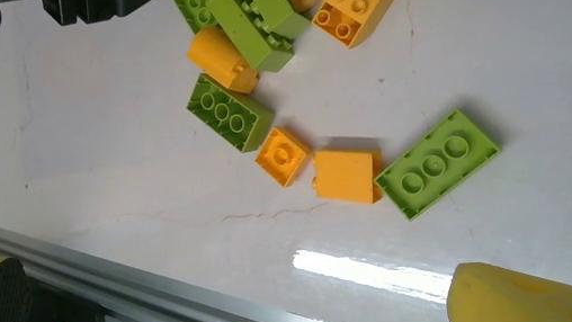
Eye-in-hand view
Operator: Splitting the photo into two halves along a vertical line through the gripper, is the green brick at (455, 148) missing from the left or right part? Format: JSON
Robot: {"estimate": "left"}
Operator: If you slide a sheet of paper down over the printed photo from its top edge, which of the lime green lego at (266, 50) or the green brick at (455, 148) gets hidden first? Format: JSON
Robot: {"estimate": "the lime green lego"}
Operator: Which way would you flick the green brick at (455, 148), right or left from the camera's view, to shrink its gap to the lime green lego at (266, 50)? Format: JSON
Robot: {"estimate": "left"}
